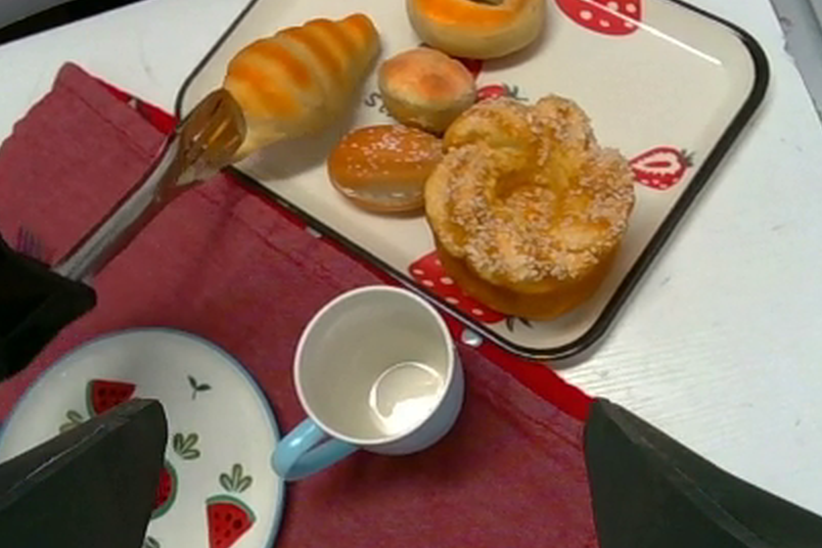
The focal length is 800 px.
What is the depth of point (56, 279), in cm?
41.6
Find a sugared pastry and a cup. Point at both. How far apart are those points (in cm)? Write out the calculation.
Sugared pastry: pixel (426, 86), depth ≈ 50.8 cm
Cup: pixel (379, 377), depth ≈ 48.9 cm
Offset across the image ≈ 18.5 cm
Depth offset = 50.8 − 48.9 = 1.9 cm
Distance = √(offset across the image² + depth offset²) = √(18.5² + 1.9²) = 18.6 cm
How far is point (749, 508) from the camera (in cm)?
9.6
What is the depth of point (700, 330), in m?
0.482
